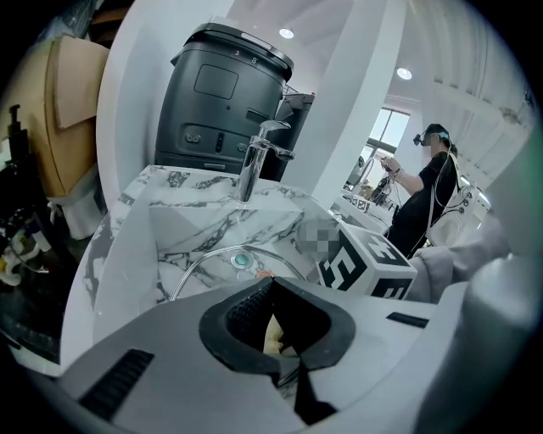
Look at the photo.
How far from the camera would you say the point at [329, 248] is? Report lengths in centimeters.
12.4 cm
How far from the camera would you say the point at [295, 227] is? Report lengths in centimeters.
42.2 cm
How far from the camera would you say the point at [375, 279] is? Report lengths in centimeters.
6.5 cm
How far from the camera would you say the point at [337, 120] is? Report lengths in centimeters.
41.2 cm
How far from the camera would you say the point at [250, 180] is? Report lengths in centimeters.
27.6 cm
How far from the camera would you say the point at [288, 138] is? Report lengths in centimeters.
85.5 cm
